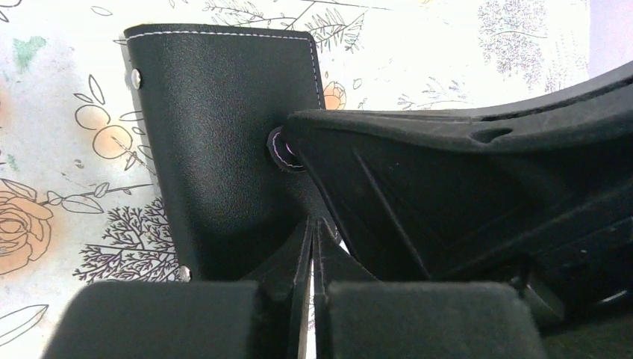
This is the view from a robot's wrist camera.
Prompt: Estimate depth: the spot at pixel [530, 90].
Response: 322 millimeters

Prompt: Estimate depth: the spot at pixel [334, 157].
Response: 114 millimeters

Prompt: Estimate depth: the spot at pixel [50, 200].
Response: 105 millimeters

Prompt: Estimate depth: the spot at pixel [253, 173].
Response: 128 millimeters

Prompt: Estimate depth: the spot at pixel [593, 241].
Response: 62 millimeters

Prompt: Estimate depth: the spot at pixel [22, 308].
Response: 102 millimeters

